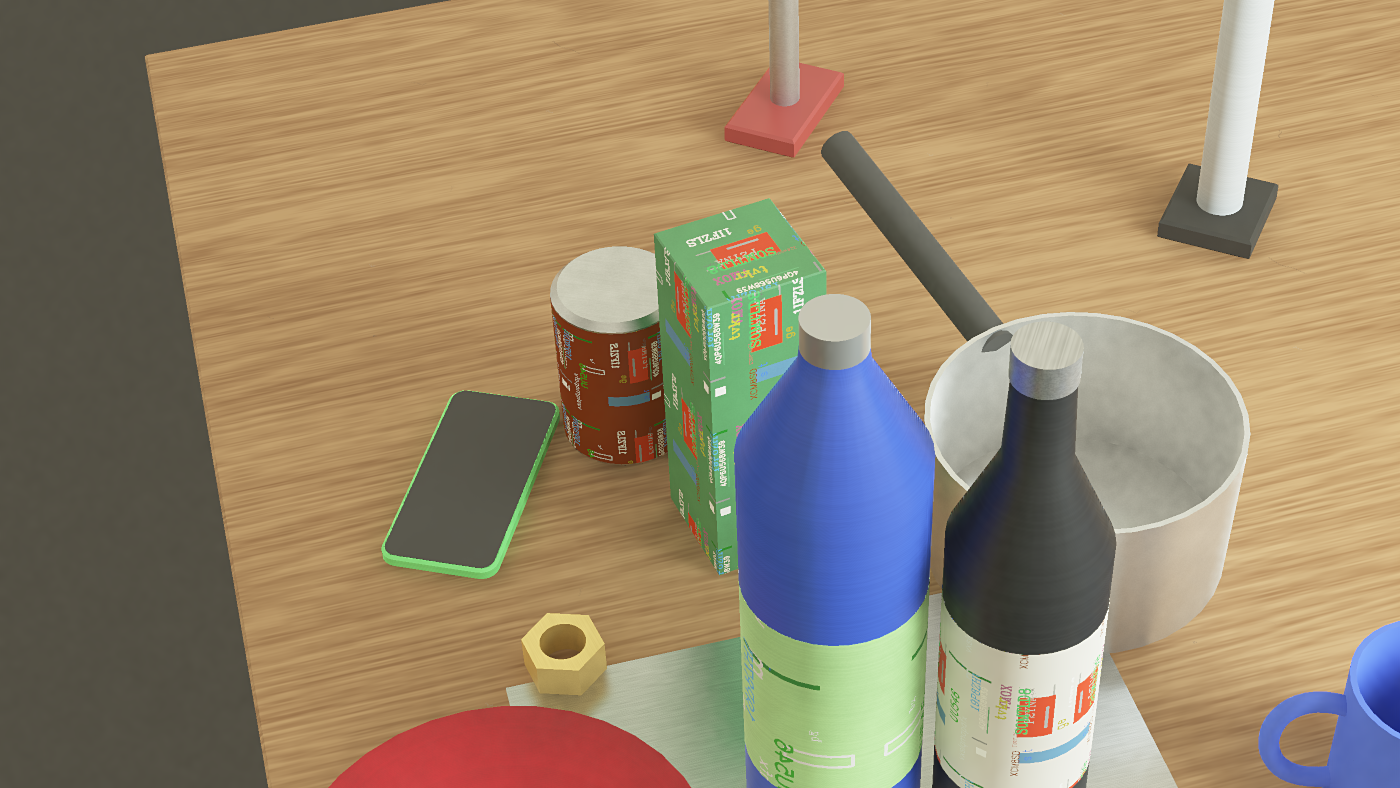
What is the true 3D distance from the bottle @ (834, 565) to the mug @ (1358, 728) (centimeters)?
Roughly 28 centimetres in a straight line.
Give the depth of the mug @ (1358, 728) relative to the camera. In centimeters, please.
108 centimetres from the camera.
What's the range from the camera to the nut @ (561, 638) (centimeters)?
Its depth is about 123 centimetres.
